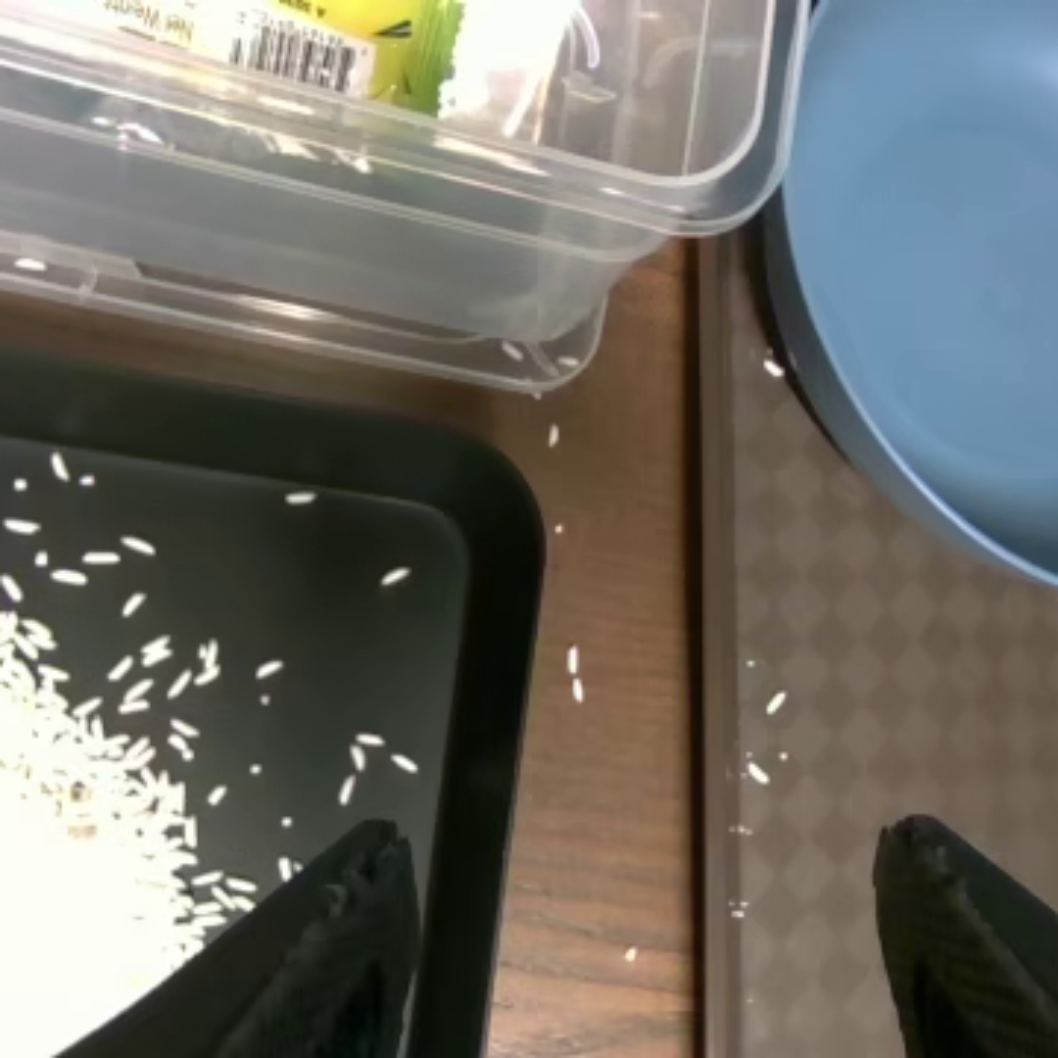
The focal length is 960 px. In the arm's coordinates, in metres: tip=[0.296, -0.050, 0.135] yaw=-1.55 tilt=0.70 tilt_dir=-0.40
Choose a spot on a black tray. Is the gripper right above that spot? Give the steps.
Black tray: at (407, 656)
Spot straight below the gripper: (436, 769)
Gap right in the image ≈ -0.008 m
Gap up in the image ≈ 0.026 m
Image right, in the arm's axes = (cos(yaw), sin(yaw)) = (cos(-1.55), sin(-1.55)) = (0.021, -1.000)
Image up, in the arm's axes = (-sin(yaw), cos(yaw)) = (1.000, 0.021)
Move = gap right × image right + gap up × image up = -0.008 × (0.021, -1.000) + 0.026 × (1.000, 0.021) = (0.026, 0.009) m
Goal = tip + move = (0.296, -0.050) + (0.026, 0.009) = (0.322, -0.041) m
Distance to move = √(0.026² + 0.009²) = 0.028 m
Lined up (within 0.02 m)? 0.028 ≥ 0.02, so no
